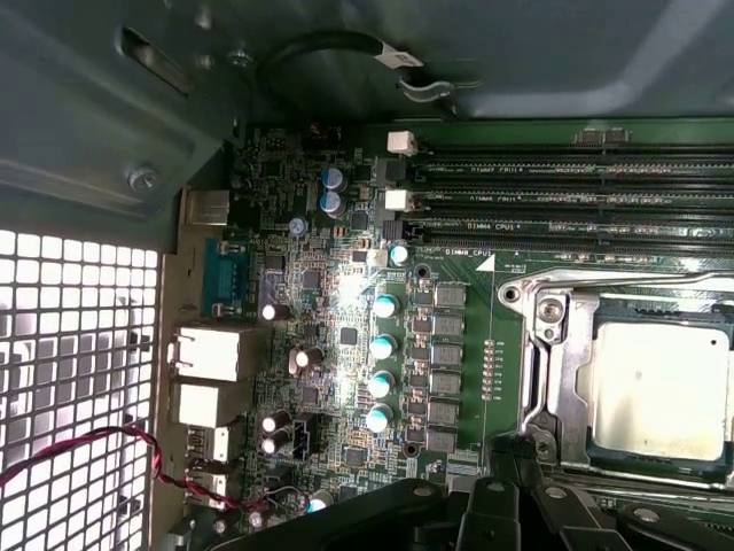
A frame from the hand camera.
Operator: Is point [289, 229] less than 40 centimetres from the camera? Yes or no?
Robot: yes
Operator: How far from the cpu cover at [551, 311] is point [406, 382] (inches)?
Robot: 2.3 inches
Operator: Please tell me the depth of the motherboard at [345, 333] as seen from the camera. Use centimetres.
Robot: 17.5 centimetres
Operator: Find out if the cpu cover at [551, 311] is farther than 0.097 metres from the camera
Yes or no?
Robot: yes
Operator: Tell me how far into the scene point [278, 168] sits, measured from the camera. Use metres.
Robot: 0.183 metres
